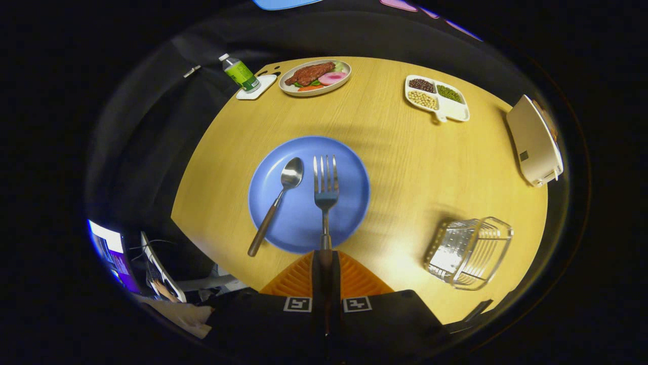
how far the oval dish seen at [315, 77] from the white coaster seen at [266, 83]
I need it in inches. Answer in a sentence.
=> The distance from the oval dish seen at [315, 77] to the white coaster seen at [266, 83] is 7.8 inches.
How much is the distance from the table seen at [405, 167] to the blue plate seen at [349, 167]? I need it in inches. Answer in a sentence.
=> The straight-line distance between the table seen at [405, 167] and the blue plate seen at [349, 167] is 3.6 inches.
Looking at this photo, what's the depth of the table seen at [405, 167]? I need it in inches. Answer in a sentence.
=> From the lens, the table seen at [405, 167] is about 9.7 inches away.
Which one is deeper in the image, the oval dish seen at [315, 77] or the white coaster seen at [266, 83]? Answer in a sentence.
=> Of the two, the white coaster seen at [266, 83] and the oval dish seen at [315, 77], the farther is the white coaster.
I need to know if the blue plate seen at [349, 167] is closer than 20 inches to the camera.
=> Yep.
camera to the surface at [389, 96] distance pls
I need it in inches. Answer in a sentence.
=> Seen from the camera, the surface at [389, 96] lies at a depth of 11.8 inches.
Estimate the true distance between the surface at [268, 135] and the surface at [389, 96]. I need it in inches. Answer in a sentence.
=> The estimated distance from the surface at [389, 96] to the surface at [268, 135] is 11.5 inches.
